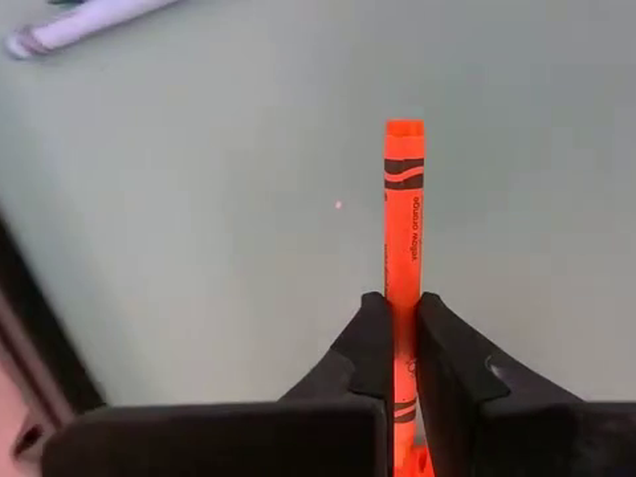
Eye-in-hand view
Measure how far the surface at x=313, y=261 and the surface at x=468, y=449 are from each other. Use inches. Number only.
4.1
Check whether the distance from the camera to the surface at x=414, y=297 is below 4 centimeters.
Nope.
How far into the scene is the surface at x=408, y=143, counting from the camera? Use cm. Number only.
8.6
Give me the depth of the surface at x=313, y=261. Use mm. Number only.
160
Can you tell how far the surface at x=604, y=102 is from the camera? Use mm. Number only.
120
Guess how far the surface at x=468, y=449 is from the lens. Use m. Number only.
0.060
